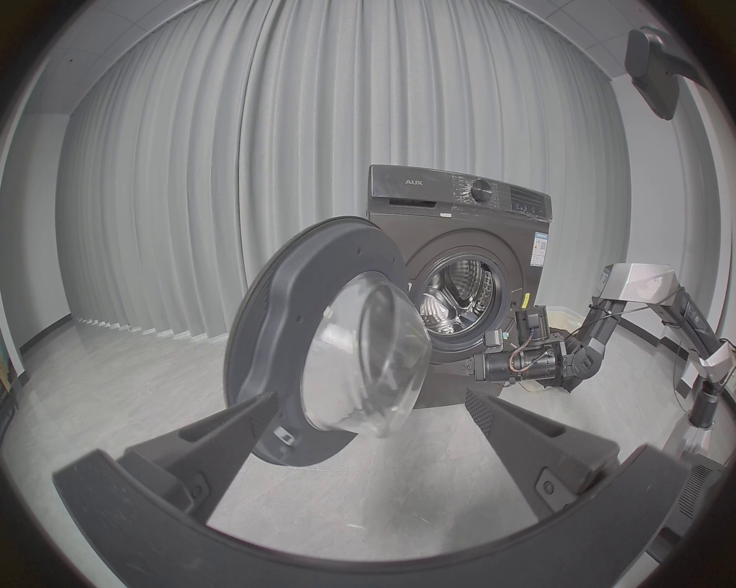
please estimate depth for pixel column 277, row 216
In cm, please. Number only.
94.1
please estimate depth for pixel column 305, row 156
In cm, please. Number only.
86.0
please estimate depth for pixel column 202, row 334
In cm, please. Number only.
116.1
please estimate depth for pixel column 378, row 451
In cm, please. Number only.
57.0
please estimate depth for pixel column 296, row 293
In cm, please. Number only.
21.1
